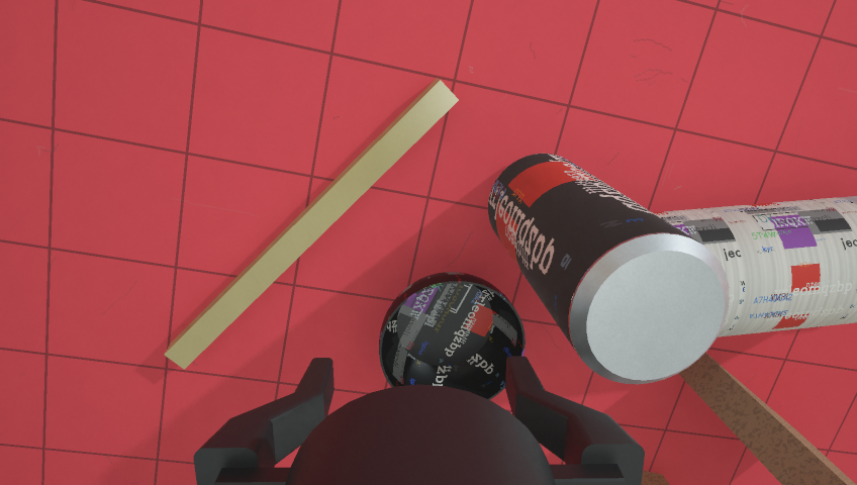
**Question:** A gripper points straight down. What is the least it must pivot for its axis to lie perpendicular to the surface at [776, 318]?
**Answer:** 25°

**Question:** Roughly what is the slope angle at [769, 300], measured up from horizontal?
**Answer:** 3°

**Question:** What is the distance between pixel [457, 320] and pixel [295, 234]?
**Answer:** 98 mm

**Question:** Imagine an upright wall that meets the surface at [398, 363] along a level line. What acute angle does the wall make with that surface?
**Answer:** 26°

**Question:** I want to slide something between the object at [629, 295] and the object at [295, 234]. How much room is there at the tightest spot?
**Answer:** 42 mm

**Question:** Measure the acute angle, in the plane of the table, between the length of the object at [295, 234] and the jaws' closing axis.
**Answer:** 44°

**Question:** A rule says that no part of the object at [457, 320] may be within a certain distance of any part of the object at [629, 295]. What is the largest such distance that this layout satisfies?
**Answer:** 17 mm

